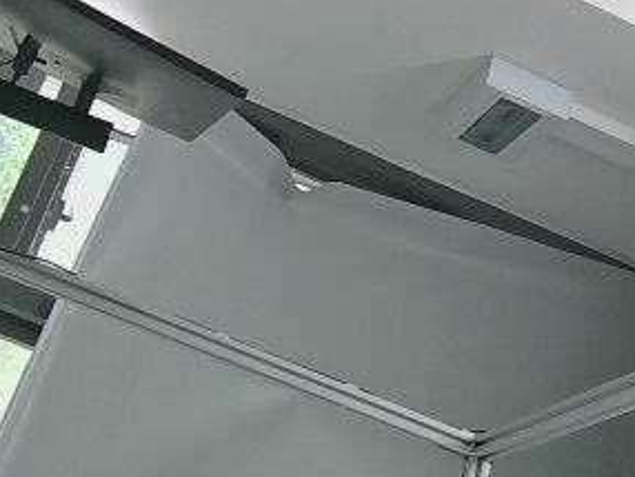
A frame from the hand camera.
Question: I need to know if point <516, 7> is closer than 14 feet to the camera. (yes/no)
Answer: yes

Question: What's the range from the camera to point <127, 475>?
Answer: 8.5 feet

Question: which one is more distant point <45, 38> or point <72, 427>
Answer: point <72, 427>

Question: Distance, point <462, 129> to point <127, 475>?
Answer: 4.3 feet

Question: Point <429, 32> is how far from point <45, 38>?
Answer: 5.5 feet

Question: Determine the distance from point <516, 7> to point <476, 156>.
Answer: 2.2 feet

Question: Estimate depth: point <429, 32>.
Answer: 8.9 feet

Question: Let me know whether point <462, 129> is farther from the camera than 6 feet. (yes/no)
Answer: yes

